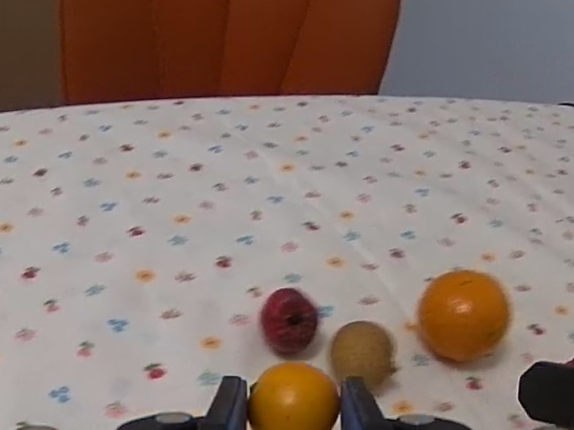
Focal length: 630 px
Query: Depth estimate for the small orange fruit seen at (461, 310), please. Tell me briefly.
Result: Measured from the camera, the small orange fruit seen at (461, 310) is 0.248 meters away.
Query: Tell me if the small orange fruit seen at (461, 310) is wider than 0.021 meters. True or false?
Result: True
